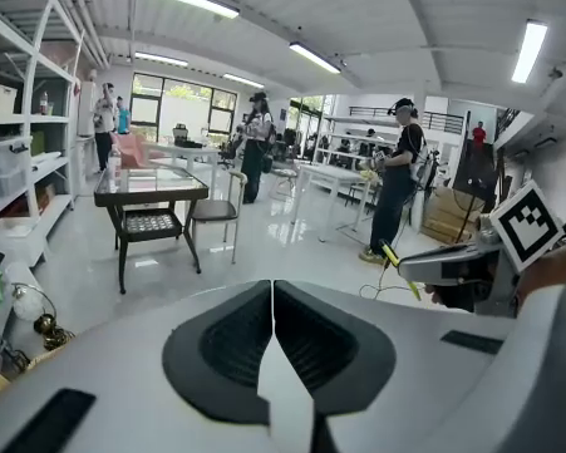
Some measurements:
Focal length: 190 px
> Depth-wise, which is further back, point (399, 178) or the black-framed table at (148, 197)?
point (399, 178)
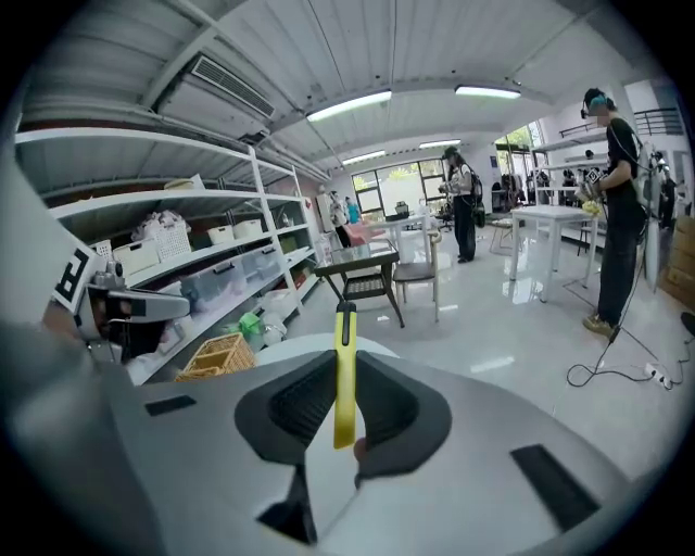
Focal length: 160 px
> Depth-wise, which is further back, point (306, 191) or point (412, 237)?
point (306, 191)
